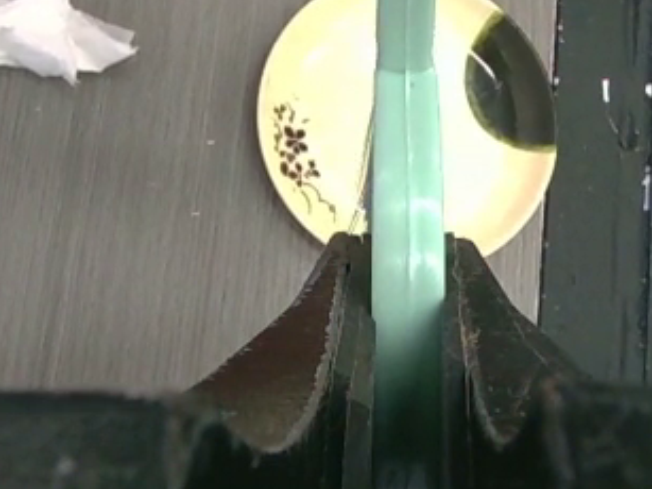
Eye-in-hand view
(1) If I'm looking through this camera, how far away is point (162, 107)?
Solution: Roughly 40.1 cm
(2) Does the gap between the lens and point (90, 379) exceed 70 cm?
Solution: No
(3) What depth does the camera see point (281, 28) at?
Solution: Roughly 41.3 cm
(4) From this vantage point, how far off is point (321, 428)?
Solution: Roughly 7.2 cm
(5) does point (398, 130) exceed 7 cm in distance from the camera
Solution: Yes
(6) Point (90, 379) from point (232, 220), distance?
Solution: Roughly 9.2 cm
